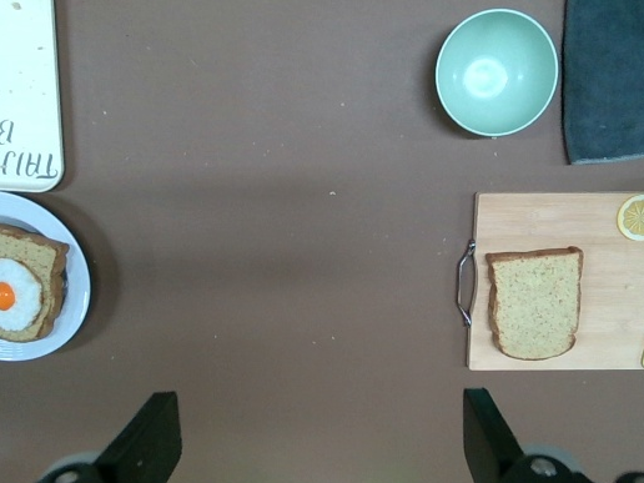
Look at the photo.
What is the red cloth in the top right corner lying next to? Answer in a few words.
The cloth is dark blue, beside a bowl.
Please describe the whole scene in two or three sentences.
A brownish-grey tabletop is seen from above, with food and kitchen items around its edges and crumbs scattered in the open middle. On the left are a white tray with lettering and a plate holding bread topped with an egg, while on the right are a green bowl, a dark blue cloth and a wooden board with bread and lemon. Two black gripper parts reach in from the bottom.
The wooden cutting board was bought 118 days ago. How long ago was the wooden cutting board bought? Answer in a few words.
118 days ago
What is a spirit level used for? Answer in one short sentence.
It shows whether a surface is level or upright.
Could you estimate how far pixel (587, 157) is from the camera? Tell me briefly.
Close to 55.8 cm.
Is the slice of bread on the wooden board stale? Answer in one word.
Unknown
